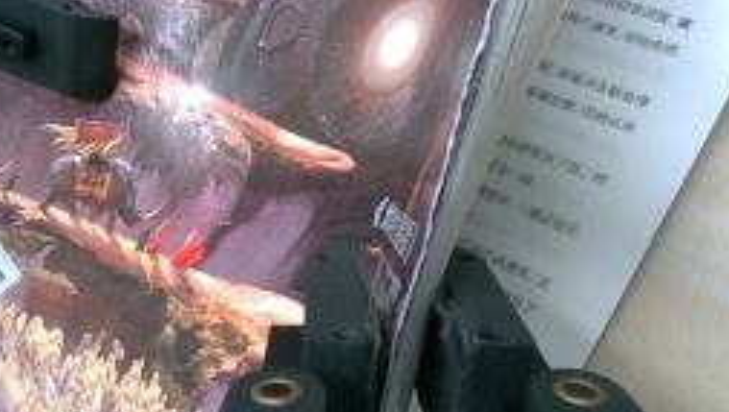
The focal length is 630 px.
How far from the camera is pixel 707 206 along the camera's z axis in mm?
145

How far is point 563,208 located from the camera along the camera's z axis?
0.156 metres

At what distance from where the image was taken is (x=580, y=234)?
15.1 cm

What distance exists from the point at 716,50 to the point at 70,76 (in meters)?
0.157

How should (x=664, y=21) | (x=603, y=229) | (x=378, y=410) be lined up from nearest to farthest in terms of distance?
1. (x=378, y=410)
2. (x=603, y=229)
3. (x=664, y=21)

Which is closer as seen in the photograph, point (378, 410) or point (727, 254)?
point (378, 410)

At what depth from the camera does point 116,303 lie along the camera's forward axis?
0.152 meters

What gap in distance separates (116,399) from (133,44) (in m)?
0.089

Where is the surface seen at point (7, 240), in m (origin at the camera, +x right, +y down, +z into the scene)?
(-0.098, 0.009, 0.166)

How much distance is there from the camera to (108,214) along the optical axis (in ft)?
0.518

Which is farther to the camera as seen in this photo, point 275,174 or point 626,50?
point 626,50

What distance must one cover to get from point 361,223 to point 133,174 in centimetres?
6.7

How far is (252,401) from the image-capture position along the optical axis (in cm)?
6.6

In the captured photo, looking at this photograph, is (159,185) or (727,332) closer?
(727,332)

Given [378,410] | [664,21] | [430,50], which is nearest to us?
[378,410]

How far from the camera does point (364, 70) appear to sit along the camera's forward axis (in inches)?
5.03

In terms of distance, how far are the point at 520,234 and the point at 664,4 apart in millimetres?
74

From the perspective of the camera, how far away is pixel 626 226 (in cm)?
14.9

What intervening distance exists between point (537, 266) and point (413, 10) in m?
0.067

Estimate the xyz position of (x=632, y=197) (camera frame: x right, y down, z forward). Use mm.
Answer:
(63, -2, 152)

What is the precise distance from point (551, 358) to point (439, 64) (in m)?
0.070

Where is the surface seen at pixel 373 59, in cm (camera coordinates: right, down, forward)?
(0.1, -2.9, 12.7)

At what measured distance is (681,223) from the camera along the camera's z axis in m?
0.145
